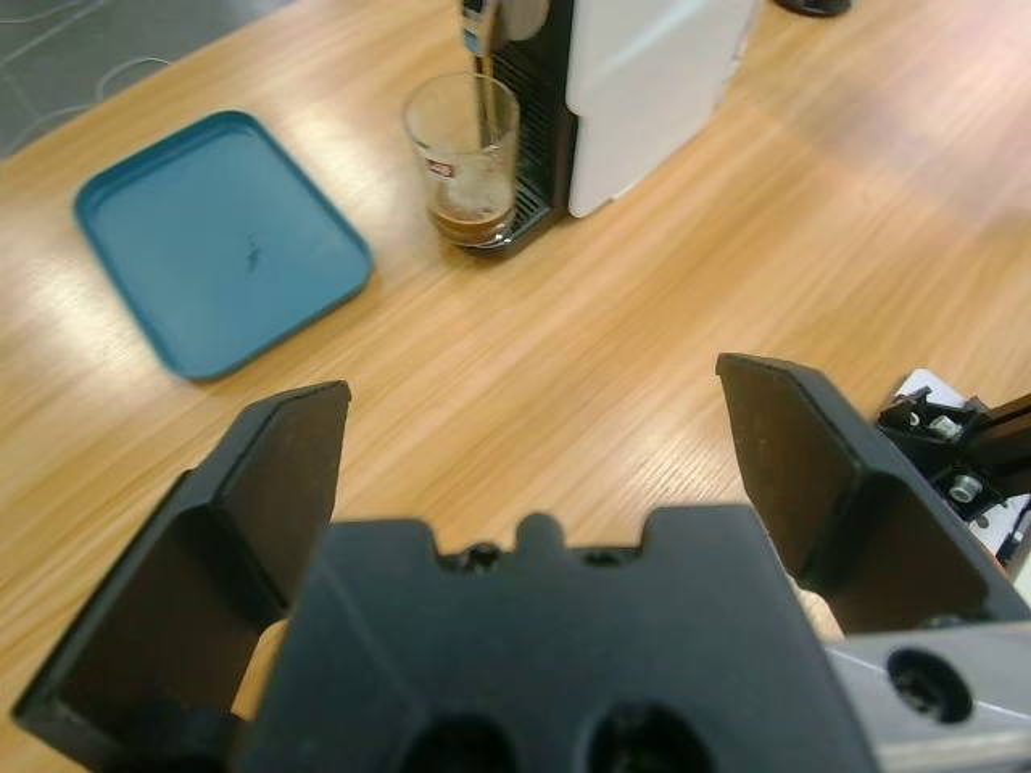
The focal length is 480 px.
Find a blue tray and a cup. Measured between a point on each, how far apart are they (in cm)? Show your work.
Blue tray: pixel (216, 240), depth ≈ 38.8 cm
Cup: pixel (463, 113), depth ≈ 32.6 cm
Offset across the image ≈ 21.9 cm
Depth offset = 38.8 - 32.6 = 6.2 cm
Straight-line distance = sqrt(offset across the image^2 + depth offset^2) = sqrt(21.9^2 + 6.2^2) = 22.8 cm
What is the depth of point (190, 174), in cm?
41.1
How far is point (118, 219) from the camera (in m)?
0.393
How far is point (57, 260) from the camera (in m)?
0.379
